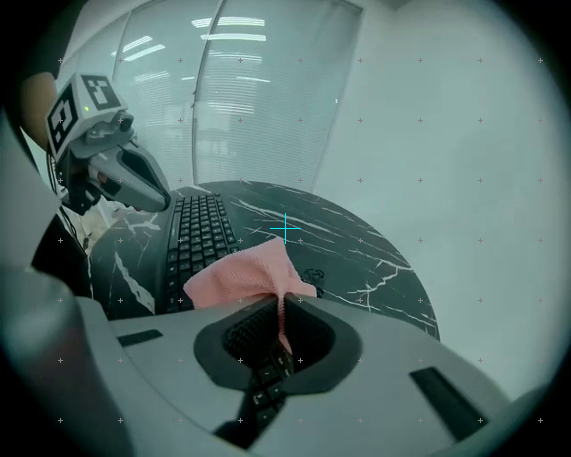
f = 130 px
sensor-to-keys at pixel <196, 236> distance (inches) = 8.1
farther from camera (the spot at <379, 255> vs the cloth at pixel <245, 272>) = spot at <379, 255>
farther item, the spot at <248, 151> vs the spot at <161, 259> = spot at <248, 151>
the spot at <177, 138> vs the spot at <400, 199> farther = spot at <177, 138>
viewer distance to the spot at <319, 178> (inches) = 44.5
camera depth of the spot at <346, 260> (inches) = 10.9
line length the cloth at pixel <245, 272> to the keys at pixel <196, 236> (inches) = 6.0
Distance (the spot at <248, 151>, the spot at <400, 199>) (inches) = 42.1
